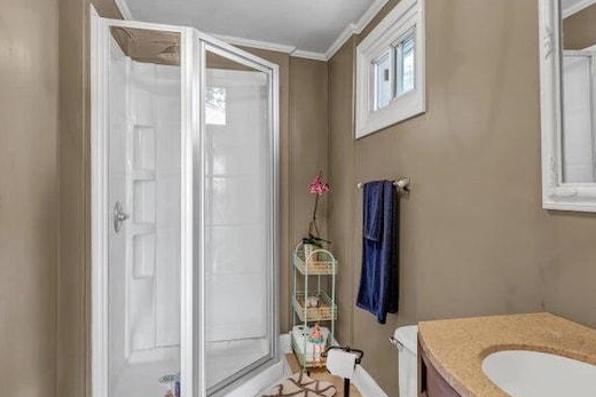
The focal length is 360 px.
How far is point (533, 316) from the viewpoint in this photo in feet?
3.26

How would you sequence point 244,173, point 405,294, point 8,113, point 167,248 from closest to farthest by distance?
point 8,113, point 405,294, point 167,248, point 244,173

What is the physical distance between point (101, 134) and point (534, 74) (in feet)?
6.19

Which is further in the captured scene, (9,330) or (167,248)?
(167,248)

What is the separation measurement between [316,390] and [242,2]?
2.53 m

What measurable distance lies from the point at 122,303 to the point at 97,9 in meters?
1.62

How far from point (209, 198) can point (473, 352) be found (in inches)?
78.1

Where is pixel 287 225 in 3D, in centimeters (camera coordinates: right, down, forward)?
(-8, 23, 306)

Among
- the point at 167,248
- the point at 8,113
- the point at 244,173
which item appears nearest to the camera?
the point at 8,113

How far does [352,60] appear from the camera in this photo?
8.67 feet

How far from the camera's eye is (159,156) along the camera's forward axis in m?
2.32

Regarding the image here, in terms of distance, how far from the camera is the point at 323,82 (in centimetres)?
316

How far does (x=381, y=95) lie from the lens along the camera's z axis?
94.7 inches

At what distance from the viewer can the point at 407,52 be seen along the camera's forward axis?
211 cm

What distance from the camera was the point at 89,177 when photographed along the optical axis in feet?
5.95

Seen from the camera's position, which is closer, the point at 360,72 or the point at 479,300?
the point at 479,300

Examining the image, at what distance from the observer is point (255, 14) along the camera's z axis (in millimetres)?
2468

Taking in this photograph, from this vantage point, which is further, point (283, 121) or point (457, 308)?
point (283, 121)

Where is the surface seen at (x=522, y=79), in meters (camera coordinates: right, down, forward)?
(0.73, -0.39, 1.12)

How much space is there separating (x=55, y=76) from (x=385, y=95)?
178cm

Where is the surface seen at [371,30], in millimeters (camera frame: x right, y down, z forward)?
(489, -1109, 2342)

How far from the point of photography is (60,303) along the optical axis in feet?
5.66

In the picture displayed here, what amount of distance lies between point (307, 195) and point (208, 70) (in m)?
1.32
